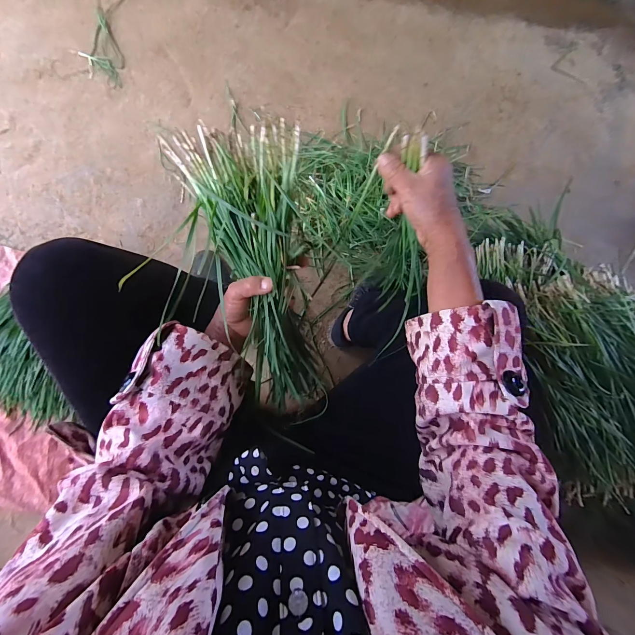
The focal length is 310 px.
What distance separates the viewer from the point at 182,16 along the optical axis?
2.660 feet

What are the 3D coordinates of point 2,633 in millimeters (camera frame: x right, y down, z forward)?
(-174, 175, 170)

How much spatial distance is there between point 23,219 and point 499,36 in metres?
1.438

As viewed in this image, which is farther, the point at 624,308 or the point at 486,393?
the point at 624,308

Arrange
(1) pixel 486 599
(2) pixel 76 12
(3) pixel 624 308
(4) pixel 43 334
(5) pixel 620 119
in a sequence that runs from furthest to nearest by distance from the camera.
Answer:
(5) pixel 620 119 → (2) pixel 76 12 → (3) pixel 624 308 → (4) pixel 43 334 → (1) pixel 486 599

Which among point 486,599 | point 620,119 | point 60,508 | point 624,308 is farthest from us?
point 620,119

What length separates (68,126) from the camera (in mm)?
765

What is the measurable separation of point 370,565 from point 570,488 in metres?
0.574

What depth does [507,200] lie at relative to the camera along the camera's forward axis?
901mm

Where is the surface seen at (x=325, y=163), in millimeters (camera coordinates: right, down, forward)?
(23, -411, 822)

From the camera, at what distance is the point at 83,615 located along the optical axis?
164mm

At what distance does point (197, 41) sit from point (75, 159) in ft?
1.448

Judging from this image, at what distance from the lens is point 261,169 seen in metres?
0.350

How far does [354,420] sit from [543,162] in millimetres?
1000

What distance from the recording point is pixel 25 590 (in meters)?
0.191

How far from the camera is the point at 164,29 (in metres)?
0.799

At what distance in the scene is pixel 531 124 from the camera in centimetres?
92.6

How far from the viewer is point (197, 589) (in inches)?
6.93

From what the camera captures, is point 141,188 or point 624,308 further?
point 141,188

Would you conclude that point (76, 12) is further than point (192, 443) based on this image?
Yes

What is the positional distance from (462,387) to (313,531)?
194mm

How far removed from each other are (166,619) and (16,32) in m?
1.233

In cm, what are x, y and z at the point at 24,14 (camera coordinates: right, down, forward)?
(-71.8, -74.4, 75.5)
